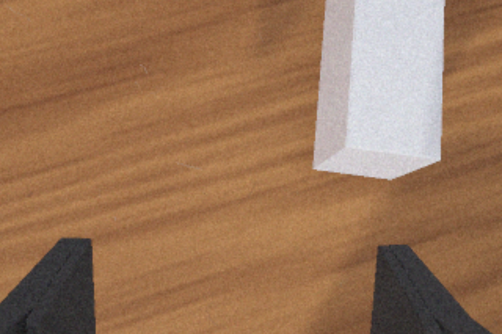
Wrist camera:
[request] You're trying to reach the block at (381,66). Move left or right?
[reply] I'd say right.
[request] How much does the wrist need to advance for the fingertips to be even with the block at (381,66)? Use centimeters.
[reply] Roughly 6.8 centimeters.
